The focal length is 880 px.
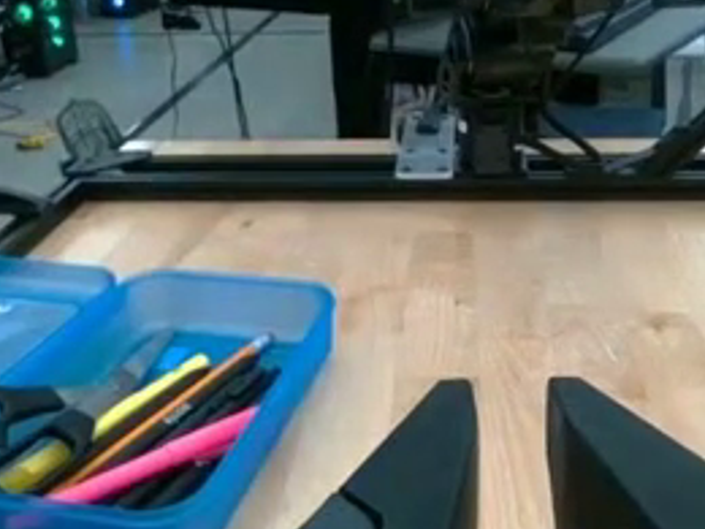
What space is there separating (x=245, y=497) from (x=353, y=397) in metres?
0.10

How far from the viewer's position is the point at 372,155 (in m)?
0.84

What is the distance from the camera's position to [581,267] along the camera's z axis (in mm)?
634

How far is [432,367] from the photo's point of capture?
52.3cm

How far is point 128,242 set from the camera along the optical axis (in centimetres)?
72.5

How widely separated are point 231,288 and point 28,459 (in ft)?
0.55

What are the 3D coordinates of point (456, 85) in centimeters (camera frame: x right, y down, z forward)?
(9.0, -15.2, 74.1)

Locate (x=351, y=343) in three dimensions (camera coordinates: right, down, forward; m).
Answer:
(0.000, 0.049, 0.555)

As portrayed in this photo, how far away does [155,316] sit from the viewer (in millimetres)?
572

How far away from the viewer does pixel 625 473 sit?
0.08m

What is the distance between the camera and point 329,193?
2.574 ft

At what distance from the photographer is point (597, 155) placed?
77.2 cm

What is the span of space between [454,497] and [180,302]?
0.51 metres

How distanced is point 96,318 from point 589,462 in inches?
19.34

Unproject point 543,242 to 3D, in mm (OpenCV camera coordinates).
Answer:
(150, -17, 678)

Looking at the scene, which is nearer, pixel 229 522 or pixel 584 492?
pixel 584 492

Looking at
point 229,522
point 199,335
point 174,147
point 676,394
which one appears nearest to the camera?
point 229,522

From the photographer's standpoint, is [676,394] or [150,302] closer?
[676,394]

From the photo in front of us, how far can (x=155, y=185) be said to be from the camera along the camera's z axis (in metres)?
0.81

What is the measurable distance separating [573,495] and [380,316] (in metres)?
0.50

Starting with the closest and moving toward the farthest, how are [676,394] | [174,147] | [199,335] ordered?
1. [676,394]
2. [199,335]
3. [174,147]

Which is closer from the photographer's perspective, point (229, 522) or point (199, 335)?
point (229, 522)
